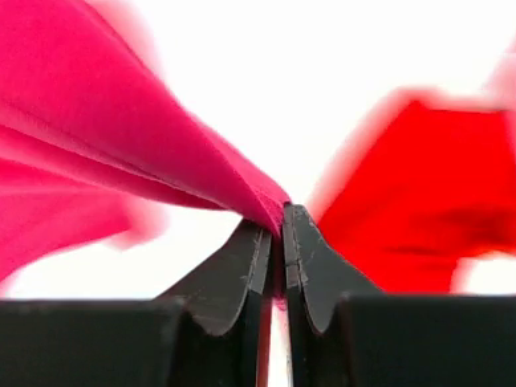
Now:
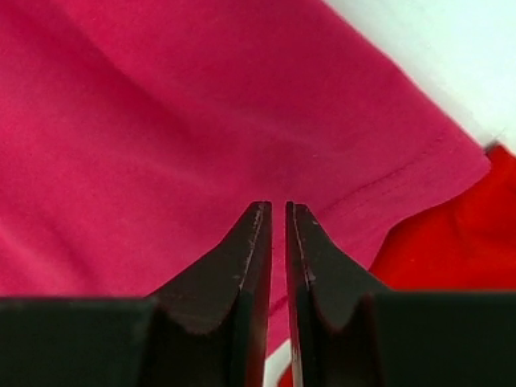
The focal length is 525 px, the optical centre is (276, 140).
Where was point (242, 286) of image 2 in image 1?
on the gripper
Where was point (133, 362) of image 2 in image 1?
on the gripper
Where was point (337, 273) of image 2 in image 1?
on the gripper
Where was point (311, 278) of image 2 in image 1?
on the gripper
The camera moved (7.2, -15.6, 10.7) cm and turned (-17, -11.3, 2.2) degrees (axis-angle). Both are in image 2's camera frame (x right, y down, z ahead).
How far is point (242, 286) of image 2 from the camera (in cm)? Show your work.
Same point in image 1: it moves with the camera, so can't triangulate
Estimated depth: about 8.8 cm
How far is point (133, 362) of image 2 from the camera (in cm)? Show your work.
Same point in image 1: it moves with the camera, so can't triangulate
Estimated depth: about 3.7 cm
